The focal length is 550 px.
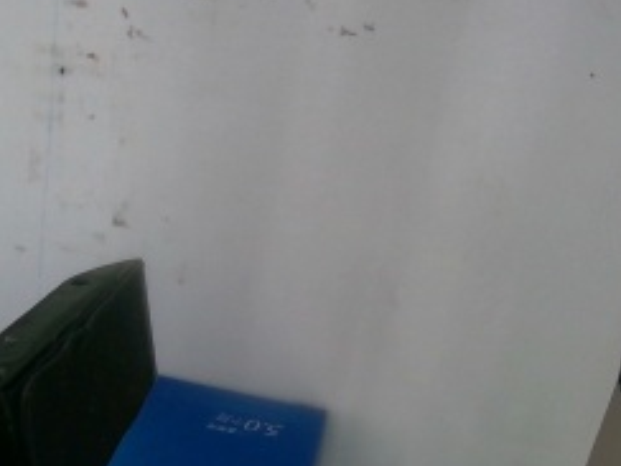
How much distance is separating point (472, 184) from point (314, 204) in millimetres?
74

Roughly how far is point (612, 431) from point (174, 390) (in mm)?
263

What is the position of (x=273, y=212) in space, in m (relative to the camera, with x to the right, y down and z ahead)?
(-0.018, -0.010, 0.269)

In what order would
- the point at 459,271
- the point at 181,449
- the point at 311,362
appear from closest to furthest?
the point at 181,449
the point at 459,271
the point at 311,362

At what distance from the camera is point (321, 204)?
26.4cm

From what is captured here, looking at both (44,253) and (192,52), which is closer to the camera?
(192,52)

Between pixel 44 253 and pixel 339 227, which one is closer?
pixel 339 227

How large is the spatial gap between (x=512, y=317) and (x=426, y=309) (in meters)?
0.04

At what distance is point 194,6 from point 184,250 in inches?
4.51

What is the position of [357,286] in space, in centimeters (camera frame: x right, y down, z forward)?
(2.3, 2.6, 27.0)

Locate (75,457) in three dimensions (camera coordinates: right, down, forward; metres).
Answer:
(-0.032, 0.030, 0.075)

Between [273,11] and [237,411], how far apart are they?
0.619ft

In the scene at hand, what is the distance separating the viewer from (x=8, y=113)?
0.28 metres

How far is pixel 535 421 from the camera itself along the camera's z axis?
27.2 centimetres

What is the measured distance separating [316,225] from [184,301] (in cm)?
8.0

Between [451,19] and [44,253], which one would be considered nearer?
[451,19]

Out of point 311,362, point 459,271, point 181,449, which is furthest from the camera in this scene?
point 311,362

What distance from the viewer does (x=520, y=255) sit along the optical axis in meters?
0.26

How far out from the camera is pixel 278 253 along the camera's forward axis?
27.2 centimetres

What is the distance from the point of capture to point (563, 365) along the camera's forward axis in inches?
10.38

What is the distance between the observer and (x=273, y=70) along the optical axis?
25.5 centimetres

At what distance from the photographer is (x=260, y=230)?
0.890 feet

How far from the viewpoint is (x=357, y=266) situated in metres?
0.27
